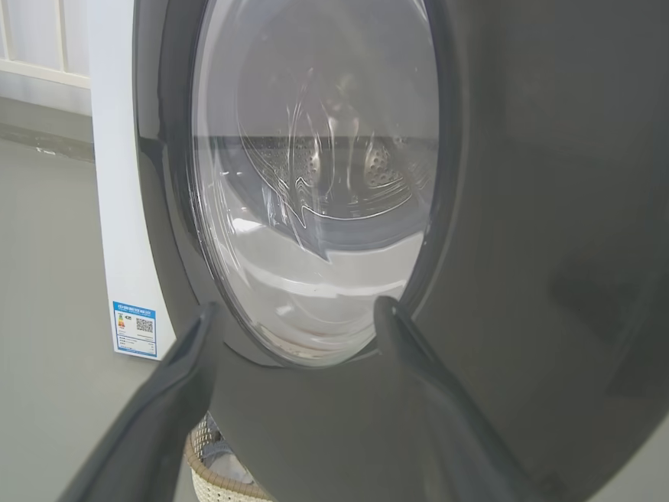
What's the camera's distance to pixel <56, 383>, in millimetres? The camera is 566 mm from pixel <56, 383>.
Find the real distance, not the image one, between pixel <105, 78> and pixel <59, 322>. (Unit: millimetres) I'd say 481 mm.
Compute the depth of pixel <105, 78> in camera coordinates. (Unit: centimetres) 39.8 cm from the camera.
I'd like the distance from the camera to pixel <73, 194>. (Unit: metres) Close to 1.023 m.
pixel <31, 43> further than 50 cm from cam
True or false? true
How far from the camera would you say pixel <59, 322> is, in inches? Roughly 25.9 in.
